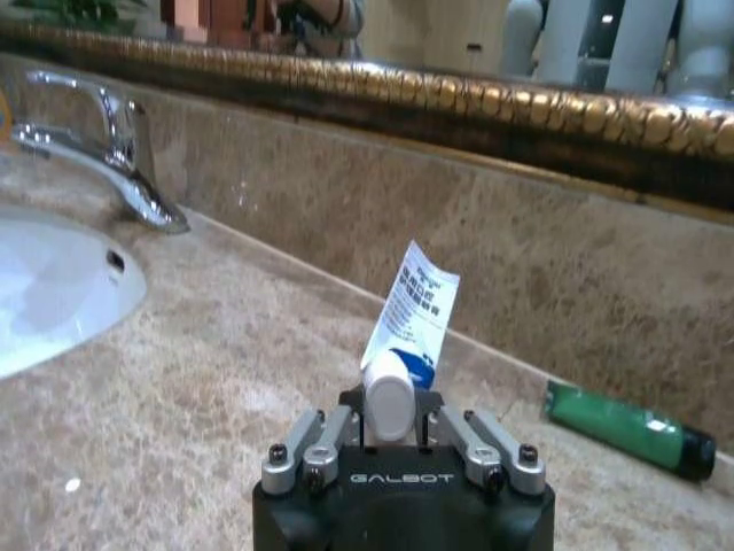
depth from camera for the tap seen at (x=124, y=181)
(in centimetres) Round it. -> 47cm
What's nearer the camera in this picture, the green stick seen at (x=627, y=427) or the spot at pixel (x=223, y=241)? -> the green stick seen at (x=627, y=427)
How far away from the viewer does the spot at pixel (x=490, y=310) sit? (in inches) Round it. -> 14in
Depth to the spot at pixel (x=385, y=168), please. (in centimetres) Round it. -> 38cm
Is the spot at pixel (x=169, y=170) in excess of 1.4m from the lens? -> no
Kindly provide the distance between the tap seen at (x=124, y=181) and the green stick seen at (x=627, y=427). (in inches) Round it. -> 22in
